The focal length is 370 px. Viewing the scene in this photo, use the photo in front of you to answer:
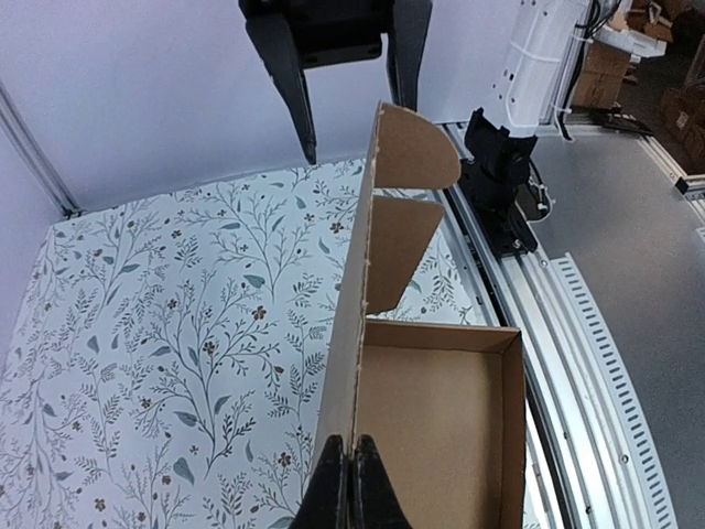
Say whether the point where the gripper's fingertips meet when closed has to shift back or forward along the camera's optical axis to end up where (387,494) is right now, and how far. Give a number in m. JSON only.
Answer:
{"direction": "back", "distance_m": 0.027}

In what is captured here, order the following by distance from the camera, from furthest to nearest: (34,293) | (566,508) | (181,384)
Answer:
(34,293) > (181,384) > (566,508)

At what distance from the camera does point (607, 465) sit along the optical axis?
0.302m

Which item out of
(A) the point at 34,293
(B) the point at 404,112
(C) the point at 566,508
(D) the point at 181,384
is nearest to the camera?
(B) the point at 404,112

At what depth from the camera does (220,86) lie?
53.9 cm

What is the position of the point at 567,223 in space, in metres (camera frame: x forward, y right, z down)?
(0.510, 0.336, -0.054)

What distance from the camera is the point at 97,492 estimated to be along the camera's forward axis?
0.310m

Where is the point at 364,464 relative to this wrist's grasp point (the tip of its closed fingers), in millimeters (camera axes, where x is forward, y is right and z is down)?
(-16, 3, -6)

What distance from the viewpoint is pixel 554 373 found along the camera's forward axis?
37.7 cm

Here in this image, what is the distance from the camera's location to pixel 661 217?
1.666 feet

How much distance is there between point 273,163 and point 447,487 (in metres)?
0.593

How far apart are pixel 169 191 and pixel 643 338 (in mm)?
834

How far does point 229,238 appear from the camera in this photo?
0.524m

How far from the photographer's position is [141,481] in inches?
12.73

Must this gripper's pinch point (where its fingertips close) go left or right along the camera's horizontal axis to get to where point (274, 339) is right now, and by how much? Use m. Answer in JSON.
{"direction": "left", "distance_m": 0.087}

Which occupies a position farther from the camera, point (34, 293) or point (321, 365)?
point (34, 293)

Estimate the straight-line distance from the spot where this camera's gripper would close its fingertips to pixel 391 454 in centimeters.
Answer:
28.1

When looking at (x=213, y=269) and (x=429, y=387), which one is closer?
(x=429, y=387)

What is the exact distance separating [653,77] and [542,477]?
400.5 cm

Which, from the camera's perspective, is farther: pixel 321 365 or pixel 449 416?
pixel 321 365

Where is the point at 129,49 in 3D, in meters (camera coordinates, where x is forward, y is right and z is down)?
(0.447, -0.337, -0.321)

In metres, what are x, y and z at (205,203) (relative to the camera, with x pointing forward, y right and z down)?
(0.574, -0.233, -0.089)

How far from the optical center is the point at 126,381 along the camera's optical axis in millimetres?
396

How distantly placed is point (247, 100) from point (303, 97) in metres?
0.464

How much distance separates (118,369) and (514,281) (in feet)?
1.723

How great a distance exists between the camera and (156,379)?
0.398m

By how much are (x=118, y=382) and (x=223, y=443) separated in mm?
166
